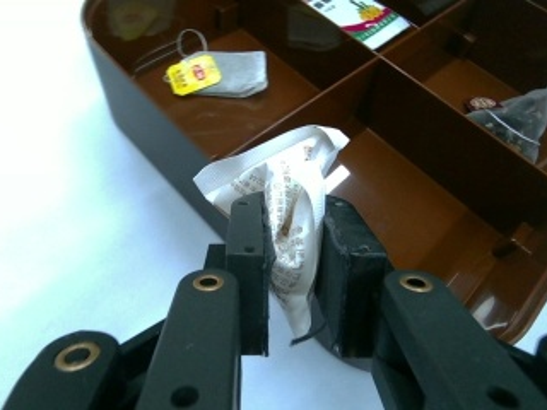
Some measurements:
In m, what is the displacement from the camera's optical center to the yellow tag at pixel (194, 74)? Use the axes x forward, y right, z up.

(0.244, -0.041, 0.086)

Could you estimate the x, y, z coordinates of the white printed sachet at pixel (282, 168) relative to the camera? I'd like them in m, and the axes are x forward, y right, z up.

(0.108, 0.008, 0.011)

